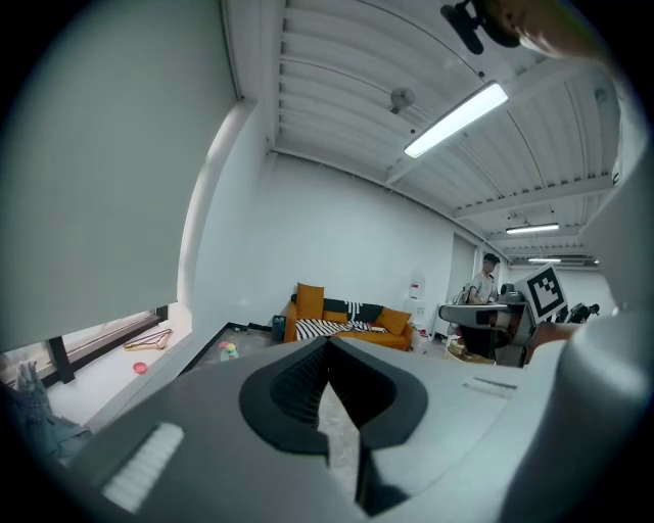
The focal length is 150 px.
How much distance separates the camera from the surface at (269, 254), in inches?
82.7in
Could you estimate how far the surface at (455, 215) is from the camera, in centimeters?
282.6cm
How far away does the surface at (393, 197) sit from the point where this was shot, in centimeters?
262.7cm
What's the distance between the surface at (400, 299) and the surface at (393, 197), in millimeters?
1902mm
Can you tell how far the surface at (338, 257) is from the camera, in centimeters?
235.4cm
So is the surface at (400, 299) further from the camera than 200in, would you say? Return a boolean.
false
